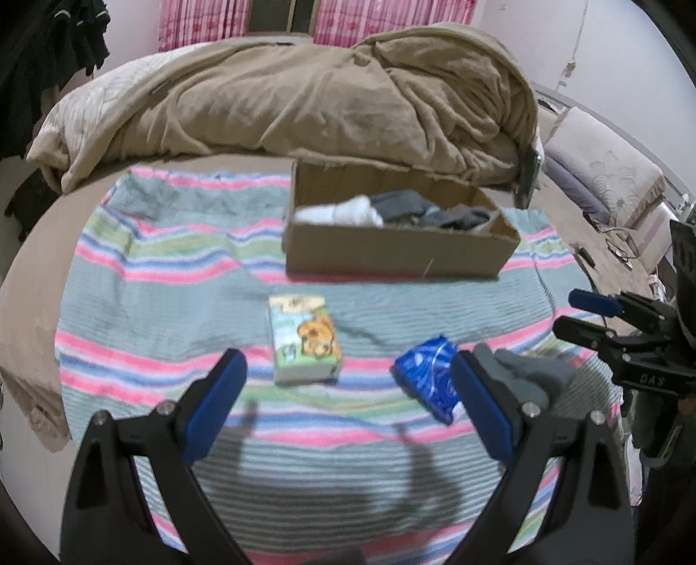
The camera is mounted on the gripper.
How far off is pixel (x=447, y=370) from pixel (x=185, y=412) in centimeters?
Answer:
Roughly 19.5 centimeters.
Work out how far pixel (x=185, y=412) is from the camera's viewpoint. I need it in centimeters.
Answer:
Roughly 6.6 centimeters.
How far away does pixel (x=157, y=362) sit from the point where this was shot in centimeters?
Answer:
Roughly 18.4 centimeters.
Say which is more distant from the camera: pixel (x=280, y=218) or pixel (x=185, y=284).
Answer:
Pixel (x=280, y=218).
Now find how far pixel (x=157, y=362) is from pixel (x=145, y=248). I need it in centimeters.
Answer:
Roughly 14.4 centimeters.
